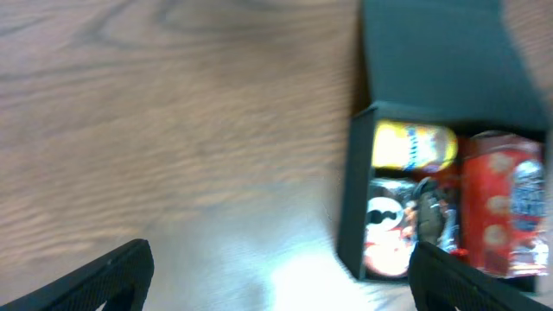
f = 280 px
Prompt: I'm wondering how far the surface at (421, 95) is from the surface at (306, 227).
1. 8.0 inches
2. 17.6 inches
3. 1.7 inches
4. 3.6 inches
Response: 1.

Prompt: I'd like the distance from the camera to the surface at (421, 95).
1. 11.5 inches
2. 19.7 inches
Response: 1.

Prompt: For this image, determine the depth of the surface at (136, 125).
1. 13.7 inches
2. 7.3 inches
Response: 1.

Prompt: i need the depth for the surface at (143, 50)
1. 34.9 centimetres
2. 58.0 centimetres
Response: 1.

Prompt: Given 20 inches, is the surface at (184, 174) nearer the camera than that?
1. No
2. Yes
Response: 2.

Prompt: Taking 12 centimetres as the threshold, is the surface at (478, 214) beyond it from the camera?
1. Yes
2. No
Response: 1.

